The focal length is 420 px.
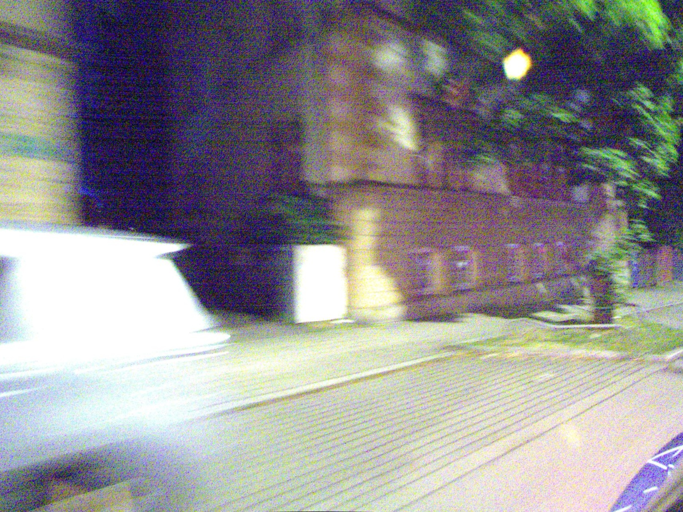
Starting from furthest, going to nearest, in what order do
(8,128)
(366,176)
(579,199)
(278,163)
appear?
(579,199)
(278,163)
(366,176)
(8,128)

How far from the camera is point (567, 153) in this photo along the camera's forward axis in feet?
25.1

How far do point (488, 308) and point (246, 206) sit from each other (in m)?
6.73

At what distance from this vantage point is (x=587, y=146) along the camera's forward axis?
724 centimetres

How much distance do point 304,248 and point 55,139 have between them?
420cm

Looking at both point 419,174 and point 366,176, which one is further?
point 419,174

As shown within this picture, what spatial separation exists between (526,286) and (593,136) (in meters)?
5.33

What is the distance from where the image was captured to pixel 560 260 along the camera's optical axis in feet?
45.3

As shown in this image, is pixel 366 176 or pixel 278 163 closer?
pixel 366 176

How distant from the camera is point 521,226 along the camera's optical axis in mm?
11963

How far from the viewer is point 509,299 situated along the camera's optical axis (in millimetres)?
11549

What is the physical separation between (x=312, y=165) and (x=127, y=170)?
61.5 ft

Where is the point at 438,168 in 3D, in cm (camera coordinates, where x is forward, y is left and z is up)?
(949, -214, 186)

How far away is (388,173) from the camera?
8.50m

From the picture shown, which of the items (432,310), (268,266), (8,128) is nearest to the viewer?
(8,128)

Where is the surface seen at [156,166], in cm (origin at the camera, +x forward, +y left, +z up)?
(2291, 1026, 477)

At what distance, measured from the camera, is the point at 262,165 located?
10721 mm

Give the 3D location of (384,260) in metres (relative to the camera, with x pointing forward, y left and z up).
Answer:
(8.47, -0.85, -0.08)

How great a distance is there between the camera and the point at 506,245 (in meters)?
11.5

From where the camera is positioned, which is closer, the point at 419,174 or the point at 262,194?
the point at 419,174

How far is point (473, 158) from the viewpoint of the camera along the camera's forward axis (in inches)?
276

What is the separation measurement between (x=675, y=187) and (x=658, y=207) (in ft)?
3.42

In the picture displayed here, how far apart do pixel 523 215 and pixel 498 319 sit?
163 inches
